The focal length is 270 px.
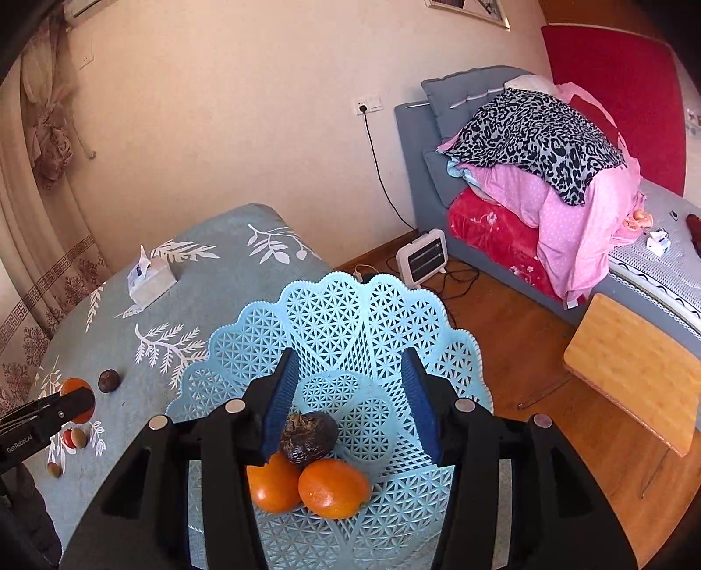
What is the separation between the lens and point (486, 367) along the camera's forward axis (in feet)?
3.058

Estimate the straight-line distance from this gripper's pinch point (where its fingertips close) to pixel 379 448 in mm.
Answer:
73

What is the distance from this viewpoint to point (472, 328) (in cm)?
109.4

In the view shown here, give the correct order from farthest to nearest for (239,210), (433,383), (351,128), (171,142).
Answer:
(351,128)
(171,142)
(239,210)
(433,383)

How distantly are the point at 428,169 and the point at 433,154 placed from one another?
0.087 meters

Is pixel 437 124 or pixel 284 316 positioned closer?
pixel 284 316

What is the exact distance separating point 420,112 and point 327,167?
623 millimetres

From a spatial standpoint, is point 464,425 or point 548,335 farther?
point 548,335

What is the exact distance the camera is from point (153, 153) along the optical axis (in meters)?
0.863

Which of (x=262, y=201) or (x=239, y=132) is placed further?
(x=262, y=201)

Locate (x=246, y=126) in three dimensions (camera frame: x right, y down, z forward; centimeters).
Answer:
(-46.3, -73.9, 101.7)

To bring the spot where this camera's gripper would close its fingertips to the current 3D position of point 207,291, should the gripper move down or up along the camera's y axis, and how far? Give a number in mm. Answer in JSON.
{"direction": "up", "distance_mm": 31}

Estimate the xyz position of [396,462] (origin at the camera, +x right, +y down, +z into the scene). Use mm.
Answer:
(30, 106, 137)

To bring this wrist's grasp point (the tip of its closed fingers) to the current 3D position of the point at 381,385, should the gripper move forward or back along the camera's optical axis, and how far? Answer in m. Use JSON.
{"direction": "forward", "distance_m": 0.058}

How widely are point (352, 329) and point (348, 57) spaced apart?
1475mm

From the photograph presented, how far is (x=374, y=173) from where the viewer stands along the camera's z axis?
55.63 inches

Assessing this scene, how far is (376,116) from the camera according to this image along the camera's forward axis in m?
1.255

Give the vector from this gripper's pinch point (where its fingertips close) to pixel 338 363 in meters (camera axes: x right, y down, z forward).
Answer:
(-0.009, 0.025, 0.085)

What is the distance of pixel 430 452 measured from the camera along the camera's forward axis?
7.0 centimetres

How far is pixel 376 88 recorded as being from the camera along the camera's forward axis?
46.19 inches

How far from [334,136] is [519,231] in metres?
0.996

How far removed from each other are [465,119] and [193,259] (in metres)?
1.468

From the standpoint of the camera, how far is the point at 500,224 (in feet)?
3.478

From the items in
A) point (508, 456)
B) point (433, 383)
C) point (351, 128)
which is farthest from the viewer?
point (351, 128)

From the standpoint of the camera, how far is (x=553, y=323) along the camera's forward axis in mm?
949

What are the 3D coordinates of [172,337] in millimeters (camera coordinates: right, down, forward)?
(-242, 69, 313)

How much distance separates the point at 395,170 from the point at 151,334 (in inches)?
58.13
